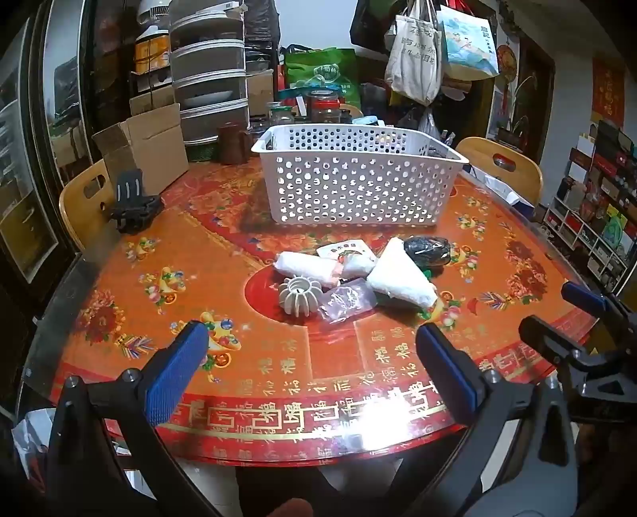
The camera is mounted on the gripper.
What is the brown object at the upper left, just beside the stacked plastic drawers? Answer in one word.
Box
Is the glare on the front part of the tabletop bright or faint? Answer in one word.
Bright
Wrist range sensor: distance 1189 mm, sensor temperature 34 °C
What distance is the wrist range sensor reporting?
The wrist range sensor is reporting a distance of 1189 mm.
At what distance from the camera does the white basket located at <358, 186> appear? Tell me briefly.
The depth is 30.8 cm.
What distance is the gray ribbed ball located at <299, 295> from the camera at? Tell me briefly.
Around 22.6 cm.
Identify the one closer to the camera: the spot at <368, 64> or the spot at <234, 281>. Tell me briefly.
The spot at <234, 281> sits closer.
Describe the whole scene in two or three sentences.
A round table with a shiny, flower-patterned orange and red cover fills the middle of a cluttered room. A perforated white basket sits toward the back, with small wrapped items and a gray ribbed object in front of it. Black gripper arms with blue pads reach in from the lower corners, and shelves, bags and chairs surround the table.
